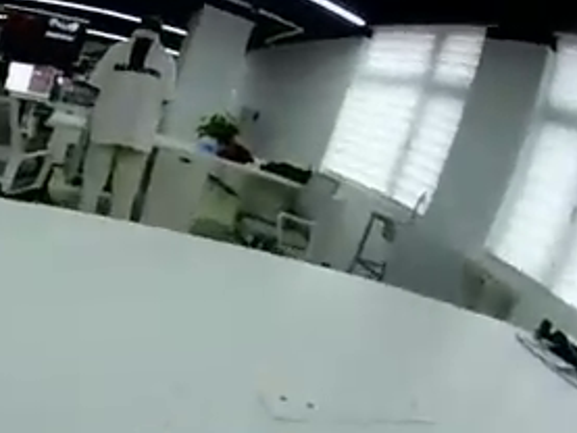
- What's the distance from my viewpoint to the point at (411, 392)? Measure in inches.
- Close to 24.9in.
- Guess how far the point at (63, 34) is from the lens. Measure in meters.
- Close to 2.685m.
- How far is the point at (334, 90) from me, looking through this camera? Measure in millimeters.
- Roughly 5310mm.
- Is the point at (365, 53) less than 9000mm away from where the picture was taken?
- Yes.
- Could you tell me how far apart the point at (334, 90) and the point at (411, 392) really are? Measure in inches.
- approx 198.3in
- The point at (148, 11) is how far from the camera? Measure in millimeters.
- About 5792mm from the camera.
